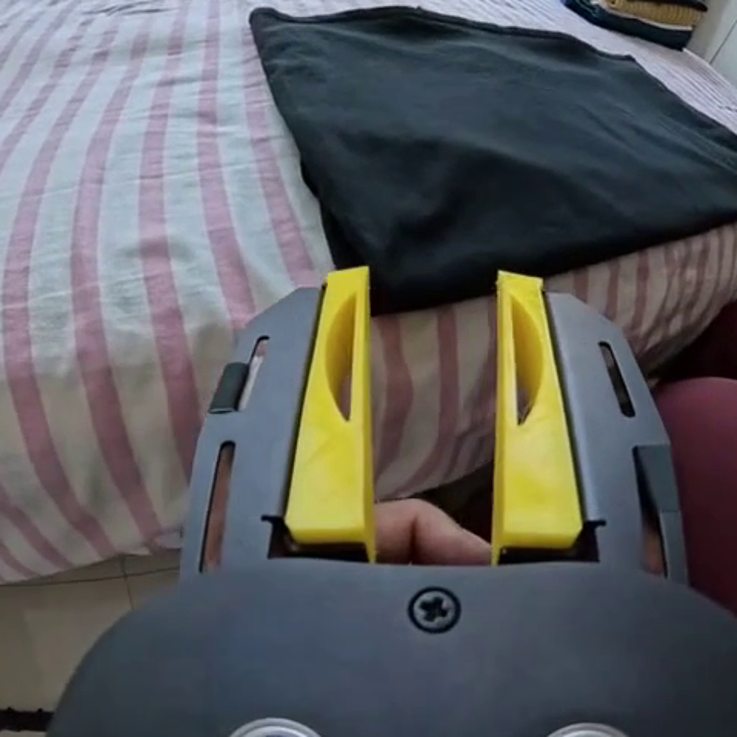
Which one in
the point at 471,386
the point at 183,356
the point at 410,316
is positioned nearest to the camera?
the point at 183,356

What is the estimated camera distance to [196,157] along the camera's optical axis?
23.8 centimetres

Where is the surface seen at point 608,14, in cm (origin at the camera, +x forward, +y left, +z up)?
(64.4, -52.9, 76.7)

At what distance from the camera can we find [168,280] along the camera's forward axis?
0.194 meters

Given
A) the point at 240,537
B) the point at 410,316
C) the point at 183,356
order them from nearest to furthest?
1. the point at 240,537
2. the point at 183,356
3. the point at 410,316

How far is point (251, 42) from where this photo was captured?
1.084 feet

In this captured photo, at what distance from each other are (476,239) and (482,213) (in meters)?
0.022

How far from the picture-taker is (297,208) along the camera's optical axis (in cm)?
23.4

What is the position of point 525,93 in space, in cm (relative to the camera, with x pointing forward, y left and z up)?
(34.3, -15.0, 26.3)

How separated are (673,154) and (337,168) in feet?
1.194

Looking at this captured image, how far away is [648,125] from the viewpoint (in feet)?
1.215

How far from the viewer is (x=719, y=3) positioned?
919mm

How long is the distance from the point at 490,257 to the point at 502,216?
0.037 m

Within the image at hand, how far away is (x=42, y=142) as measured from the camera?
0.714 ft

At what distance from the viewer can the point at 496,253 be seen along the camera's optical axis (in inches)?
9.06

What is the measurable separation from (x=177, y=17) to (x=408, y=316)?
430mm

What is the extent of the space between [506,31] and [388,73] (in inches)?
9.91

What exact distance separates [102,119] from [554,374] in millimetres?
326

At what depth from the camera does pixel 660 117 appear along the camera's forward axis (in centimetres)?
40.1

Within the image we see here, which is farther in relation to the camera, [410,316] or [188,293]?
[410,316]

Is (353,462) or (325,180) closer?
(353,462)

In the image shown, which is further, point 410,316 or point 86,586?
point 86,586

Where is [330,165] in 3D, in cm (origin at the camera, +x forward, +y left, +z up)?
(22.6, 2.4, 11.3)
